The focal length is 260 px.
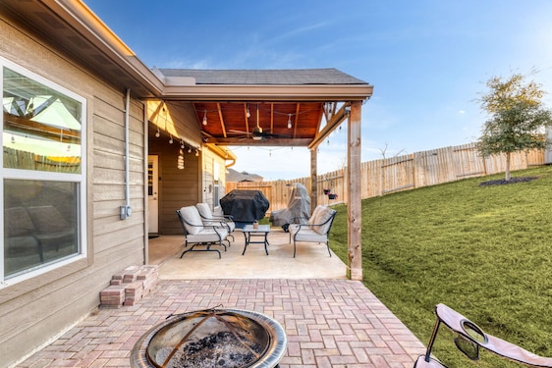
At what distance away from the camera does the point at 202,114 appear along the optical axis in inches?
281

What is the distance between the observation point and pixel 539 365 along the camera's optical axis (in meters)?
1.09

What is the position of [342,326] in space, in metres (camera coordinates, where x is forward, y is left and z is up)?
(2.47, -0.63, -1.36)

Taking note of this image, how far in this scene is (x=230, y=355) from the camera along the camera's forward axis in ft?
4.79

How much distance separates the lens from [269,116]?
6.94 meters

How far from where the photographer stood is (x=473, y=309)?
2894mm

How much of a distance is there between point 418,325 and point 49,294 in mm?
3422

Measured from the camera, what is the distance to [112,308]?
2.82 meters

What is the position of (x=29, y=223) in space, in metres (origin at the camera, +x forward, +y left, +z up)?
(2.04, 1.93, -0.31)

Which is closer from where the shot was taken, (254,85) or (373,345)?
(373,345)

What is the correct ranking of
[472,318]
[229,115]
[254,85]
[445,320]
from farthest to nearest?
1. [229,115]
2. [254,85]
3. [472,318]
4. [445,320]

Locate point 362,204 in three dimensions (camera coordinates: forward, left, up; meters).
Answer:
(10.21, -3.38, -0.80)

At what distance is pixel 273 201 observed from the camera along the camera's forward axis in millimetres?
13022

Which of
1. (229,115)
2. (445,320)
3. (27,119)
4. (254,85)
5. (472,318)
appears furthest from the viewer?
(229,115)

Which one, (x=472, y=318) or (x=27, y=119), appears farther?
(x=472, y=318)

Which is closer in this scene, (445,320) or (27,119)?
(445,320)

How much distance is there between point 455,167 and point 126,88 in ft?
39.3

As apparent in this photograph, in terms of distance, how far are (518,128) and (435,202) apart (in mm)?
4113

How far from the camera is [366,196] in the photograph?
11.7m

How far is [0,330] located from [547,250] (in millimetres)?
6201

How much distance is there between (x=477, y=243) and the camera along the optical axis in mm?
4551

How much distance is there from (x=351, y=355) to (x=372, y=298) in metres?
1.25

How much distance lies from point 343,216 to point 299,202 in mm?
2183
